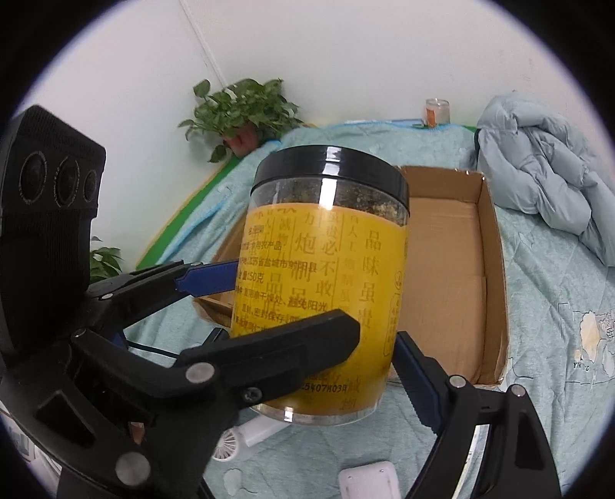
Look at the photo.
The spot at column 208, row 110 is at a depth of 0.709 m.
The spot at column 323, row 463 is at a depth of 0.211 m.
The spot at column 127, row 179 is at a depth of 0.606 m.
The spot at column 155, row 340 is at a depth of 0.419 m.
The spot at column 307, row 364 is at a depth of 0.061 m.
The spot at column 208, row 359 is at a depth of 0.047 m.
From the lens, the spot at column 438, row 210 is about 0.381 m away.
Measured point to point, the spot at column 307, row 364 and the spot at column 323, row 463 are 0.265 m apart.
